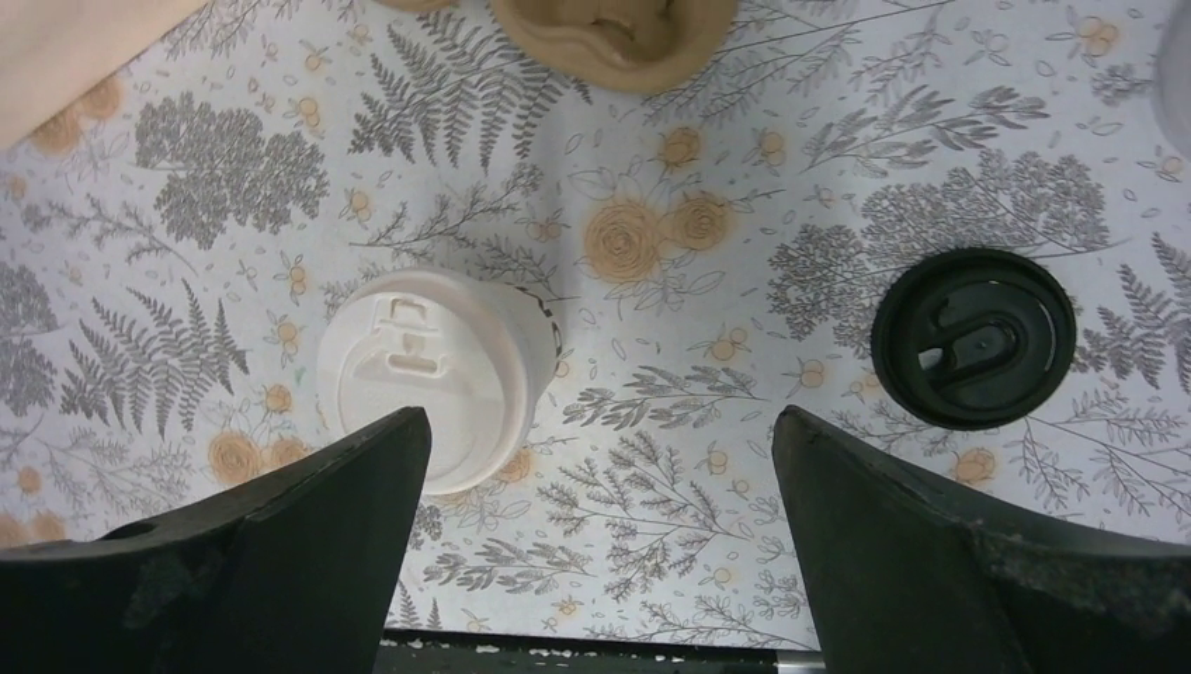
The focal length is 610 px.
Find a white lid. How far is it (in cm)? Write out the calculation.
Position in the image: (408, 357)
Edge pixels: (338, 313), (523, 435)
Size in pixels = sqrt((523 - 338)^2 + (435 - 313)^2) = 222 px
Real size: about 8.3 cm
Depth = focal length * real size / size in pixels = 610 * 8.3 / 222 = 22.8 cm
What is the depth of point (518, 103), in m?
0.320
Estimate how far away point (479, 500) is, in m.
0.365
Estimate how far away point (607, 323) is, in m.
0.331
